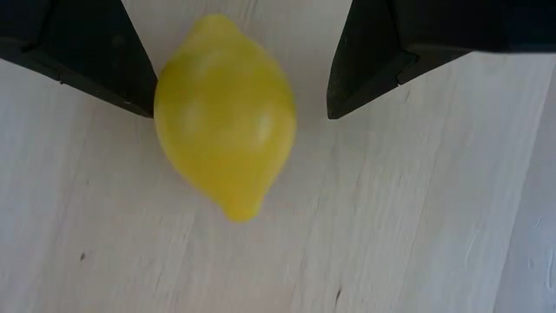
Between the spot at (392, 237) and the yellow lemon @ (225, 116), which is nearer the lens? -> the yellow lemon @ (225, 116)
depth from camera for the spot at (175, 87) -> about 8.0 centimeters
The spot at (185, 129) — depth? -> about 7.9 centimeters
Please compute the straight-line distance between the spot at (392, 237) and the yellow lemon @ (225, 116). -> about 8.9 centimeters
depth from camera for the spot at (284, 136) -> about 8.9 centimeters
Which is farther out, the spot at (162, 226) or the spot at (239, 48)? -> the spot at (162, 226)
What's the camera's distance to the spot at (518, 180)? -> about 12.6 centimeters
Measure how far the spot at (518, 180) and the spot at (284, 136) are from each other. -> about 11.5 centimeters
